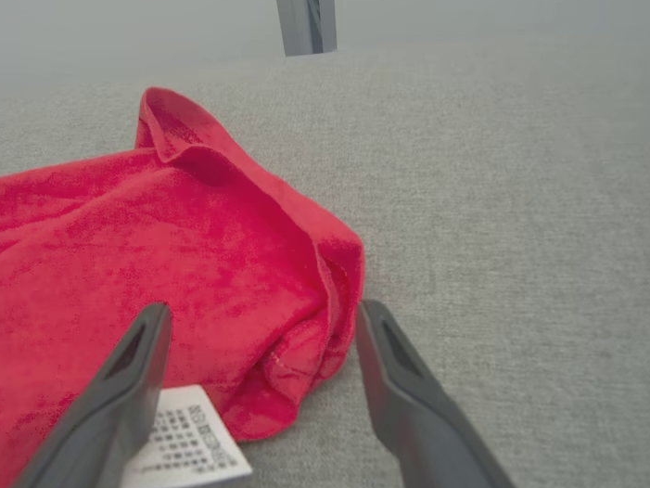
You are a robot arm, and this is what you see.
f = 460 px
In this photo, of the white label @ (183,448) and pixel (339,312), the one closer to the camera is the white label @ (183,448).
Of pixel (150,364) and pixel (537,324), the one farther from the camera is pixel (537,324).
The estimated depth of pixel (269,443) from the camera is 118 mm.
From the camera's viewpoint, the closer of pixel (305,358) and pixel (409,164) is pixel (305,358).
